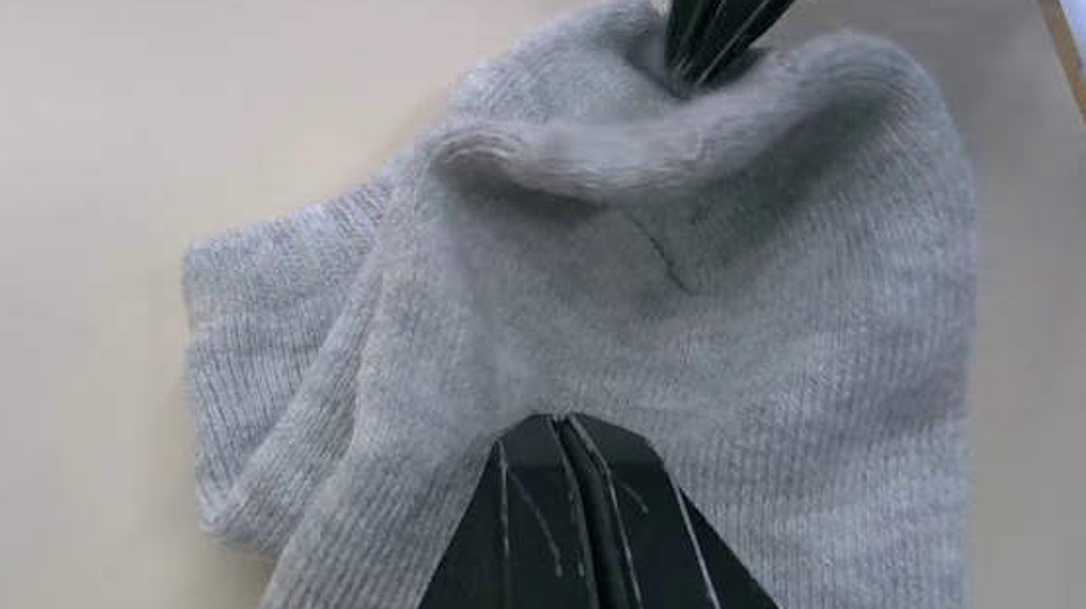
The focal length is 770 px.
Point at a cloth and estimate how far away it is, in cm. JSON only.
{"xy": [725, 272], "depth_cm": 11.1}
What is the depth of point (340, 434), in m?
0.093
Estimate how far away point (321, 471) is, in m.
0.092
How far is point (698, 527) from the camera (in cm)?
6.9
